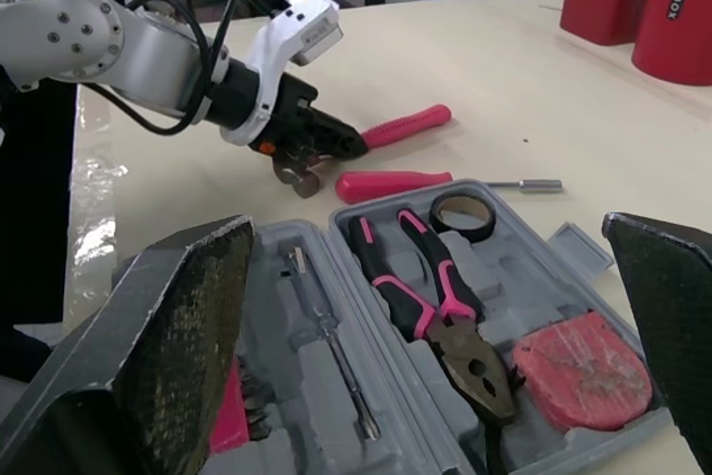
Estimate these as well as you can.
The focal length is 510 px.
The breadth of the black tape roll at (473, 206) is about 4.2 cm.
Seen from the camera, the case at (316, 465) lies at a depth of 21.6 cm.
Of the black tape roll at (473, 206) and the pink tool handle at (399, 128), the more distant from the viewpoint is the pink tool handle.
